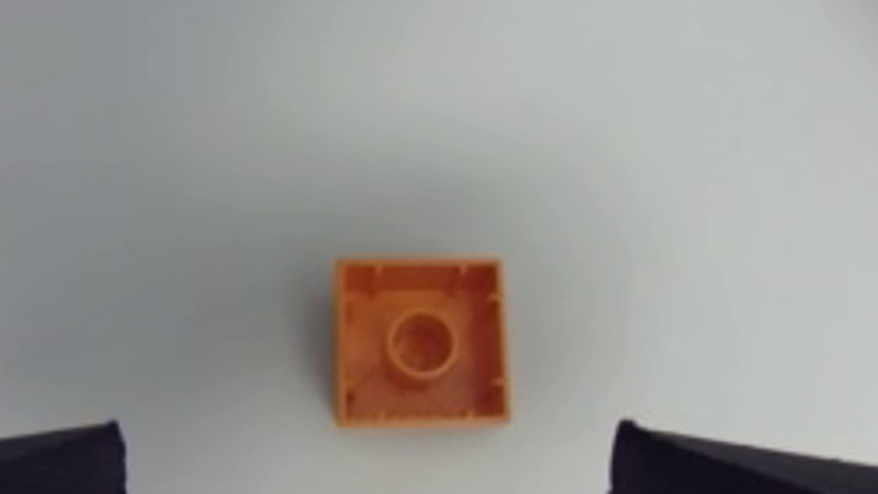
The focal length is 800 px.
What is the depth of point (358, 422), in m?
0.140
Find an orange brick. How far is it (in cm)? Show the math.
Position in the image: (421, 373)
Edge pixels: (337, 343), (501, 343)
Span in pixels = 501 - 337 = 164 px
True span: about 3.2 cm
Distance = focal length * true span / span in pixels = 800 * 3.2 / 164 = 15.6 cm
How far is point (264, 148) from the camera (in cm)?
18.2
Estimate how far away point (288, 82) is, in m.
0.188
